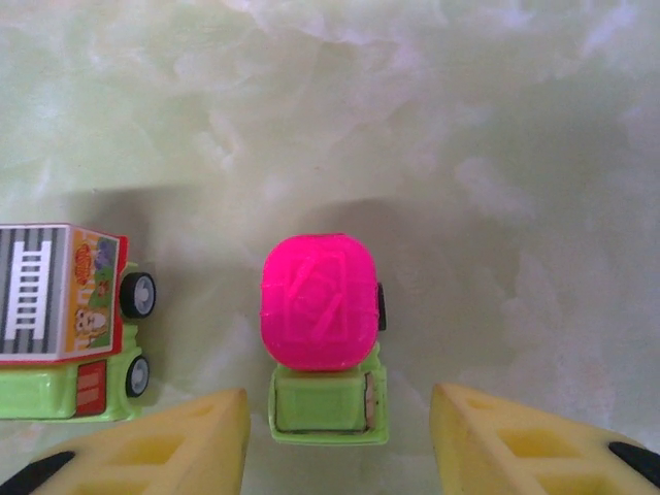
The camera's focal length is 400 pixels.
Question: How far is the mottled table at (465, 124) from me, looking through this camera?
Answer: 12.1cm.

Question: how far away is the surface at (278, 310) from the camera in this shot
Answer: 8.5cm.

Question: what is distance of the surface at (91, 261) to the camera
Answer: 9.2cm.

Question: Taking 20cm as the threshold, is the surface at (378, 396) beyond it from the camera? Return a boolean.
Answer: False

